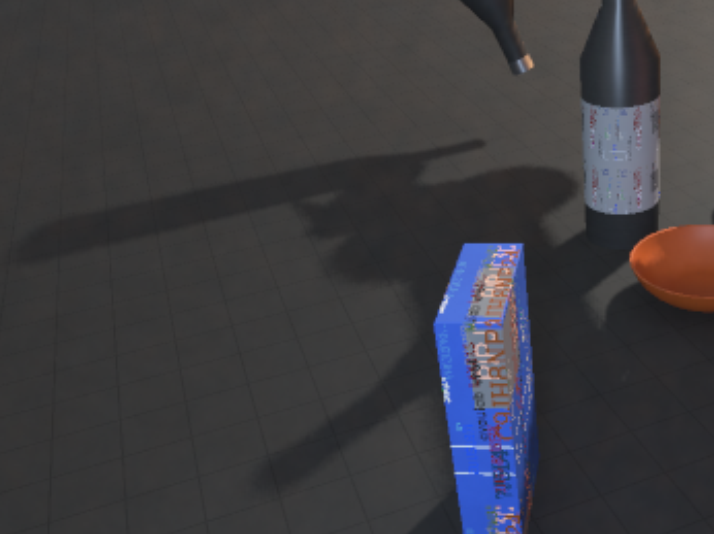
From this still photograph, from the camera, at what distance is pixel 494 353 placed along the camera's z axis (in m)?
0.500

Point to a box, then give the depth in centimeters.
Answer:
(490,394), 51.5 centimeters

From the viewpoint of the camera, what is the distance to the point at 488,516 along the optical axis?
0.563 meters

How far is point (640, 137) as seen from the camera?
83.7cm

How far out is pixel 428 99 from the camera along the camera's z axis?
54.02 inches

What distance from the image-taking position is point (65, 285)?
3.314 ft

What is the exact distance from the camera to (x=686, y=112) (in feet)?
3.915

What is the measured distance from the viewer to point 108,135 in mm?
1413

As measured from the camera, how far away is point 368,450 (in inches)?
27.24

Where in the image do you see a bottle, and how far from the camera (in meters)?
(620, 106), 0.822 meters

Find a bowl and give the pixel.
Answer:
[706,267]
